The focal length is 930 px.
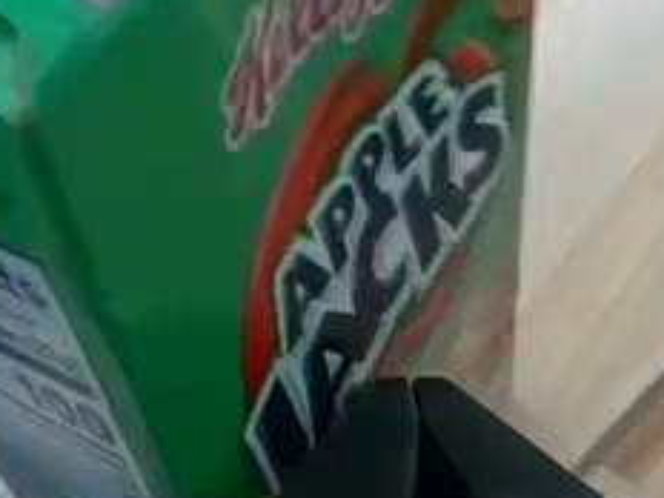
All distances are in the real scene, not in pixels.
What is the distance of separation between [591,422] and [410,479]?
100mm

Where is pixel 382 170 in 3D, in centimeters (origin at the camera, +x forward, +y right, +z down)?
(10.7, 0.6, -0.9)

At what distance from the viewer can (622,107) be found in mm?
223

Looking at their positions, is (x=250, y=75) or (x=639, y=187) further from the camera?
(x=639, y=187)

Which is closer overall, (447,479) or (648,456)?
(447,479)

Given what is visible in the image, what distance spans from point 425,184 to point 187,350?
0.041 metres

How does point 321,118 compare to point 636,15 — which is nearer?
point 321,118

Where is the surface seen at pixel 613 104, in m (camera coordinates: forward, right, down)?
(0.224, 0.068, -0.035)

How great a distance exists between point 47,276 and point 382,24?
0.144 feet

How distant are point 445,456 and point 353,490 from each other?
12mm

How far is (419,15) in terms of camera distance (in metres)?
0.102

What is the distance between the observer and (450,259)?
0.128 meters

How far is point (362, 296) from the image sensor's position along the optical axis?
0.366 ft

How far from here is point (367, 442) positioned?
3.37 inches

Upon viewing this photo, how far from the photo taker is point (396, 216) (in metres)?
0.113

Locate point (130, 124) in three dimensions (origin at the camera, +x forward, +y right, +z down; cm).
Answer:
(7.4, -1.6, -1.0)

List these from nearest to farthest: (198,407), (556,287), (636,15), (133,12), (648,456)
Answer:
(133,12)
(198,407)
(556,287)
(636,15)
(648,456)

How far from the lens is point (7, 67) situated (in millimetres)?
66

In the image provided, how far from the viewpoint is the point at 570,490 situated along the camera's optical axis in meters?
0.076

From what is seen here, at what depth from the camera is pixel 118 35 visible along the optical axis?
7.0cm

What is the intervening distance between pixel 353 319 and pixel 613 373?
0.083 metres

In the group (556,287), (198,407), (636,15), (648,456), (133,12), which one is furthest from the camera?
(648,456)

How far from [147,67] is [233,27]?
10mm
